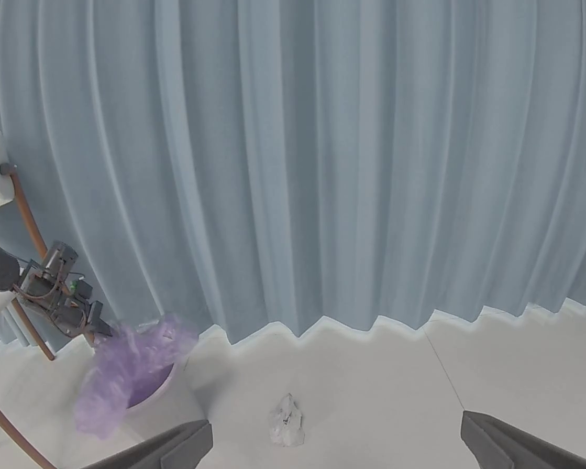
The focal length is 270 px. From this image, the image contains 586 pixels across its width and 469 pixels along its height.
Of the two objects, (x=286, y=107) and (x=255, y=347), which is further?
(x=255, y=347)

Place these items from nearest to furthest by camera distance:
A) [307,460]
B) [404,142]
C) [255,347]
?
[307,460]
[404,142]
[255,347]

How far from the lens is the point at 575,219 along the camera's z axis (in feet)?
1.849

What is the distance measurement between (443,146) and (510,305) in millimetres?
605

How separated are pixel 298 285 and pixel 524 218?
0.686 m

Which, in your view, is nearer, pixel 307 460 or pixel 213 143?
pixel 307 460

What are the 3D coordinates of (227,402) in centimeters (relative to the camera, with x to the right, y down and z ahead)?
(-18.6, 42.2, 61.4)

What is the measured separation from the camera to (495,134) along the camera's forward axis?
1.771ft

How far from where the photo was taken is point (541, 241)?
618mm

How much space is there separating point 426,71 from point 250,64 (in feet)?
1.268

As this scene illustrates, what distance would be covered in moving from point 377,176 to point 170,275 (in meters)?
0.618

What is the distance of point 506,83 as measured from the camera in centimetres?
48.5

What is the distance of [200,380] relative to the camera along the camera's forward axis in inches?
27.38

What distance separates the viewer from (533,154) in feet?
1.762

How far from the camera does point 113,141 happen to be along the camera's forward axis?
23.14 inches

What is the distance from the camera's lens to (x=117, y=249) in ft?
2.504

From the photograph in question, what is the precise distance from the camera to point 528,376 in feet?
1.587

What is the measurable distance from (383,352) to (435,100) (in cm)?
66.0

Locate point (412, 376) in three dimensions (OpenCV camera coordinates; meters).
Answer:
(0.305, 0.359, 0.586)

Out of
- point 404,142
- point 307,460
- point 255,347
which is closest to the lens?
point 307,460

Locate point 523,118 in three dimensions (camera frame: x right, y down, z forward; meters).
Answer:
(0.537, -0.316, 0.503)

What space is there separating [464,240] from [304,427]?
64.6cm

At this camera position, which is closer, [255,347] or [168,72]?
[168,72]
